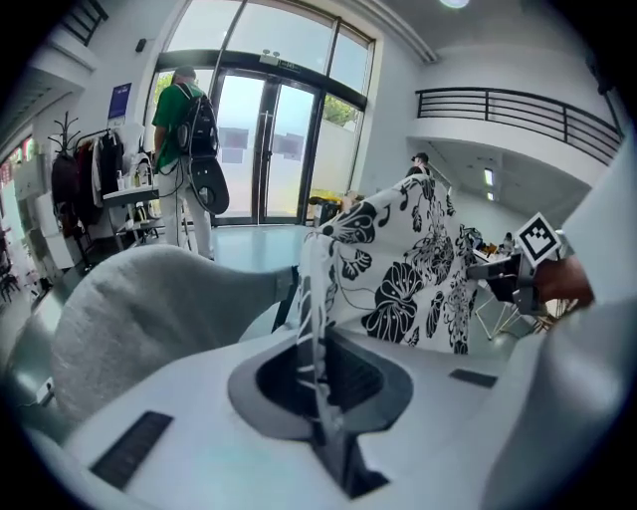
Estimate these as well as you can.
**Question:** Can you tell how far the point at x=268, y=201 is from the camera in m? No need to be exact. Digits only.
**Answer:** 2.2

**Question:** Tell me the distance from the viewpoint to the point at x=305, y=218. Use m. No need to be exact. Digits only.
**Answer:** 2.6

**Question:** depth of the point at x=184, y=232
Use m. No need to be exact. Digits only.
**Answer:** 1.3

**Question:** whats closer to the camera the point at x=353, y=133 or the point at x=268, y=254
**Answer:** point at x=268, y=254

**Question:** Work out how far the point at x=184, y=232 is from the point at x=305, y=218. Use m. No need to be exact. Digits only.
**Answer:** 1.8

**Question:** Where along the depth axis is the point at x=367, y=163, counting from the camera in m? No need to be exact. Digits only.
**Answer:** 2.4

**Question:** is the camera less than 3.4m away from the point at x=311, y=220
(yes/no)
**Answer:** yes

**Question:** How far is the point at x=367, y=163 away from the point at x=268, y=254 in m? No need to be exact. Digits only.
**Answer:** 2.3

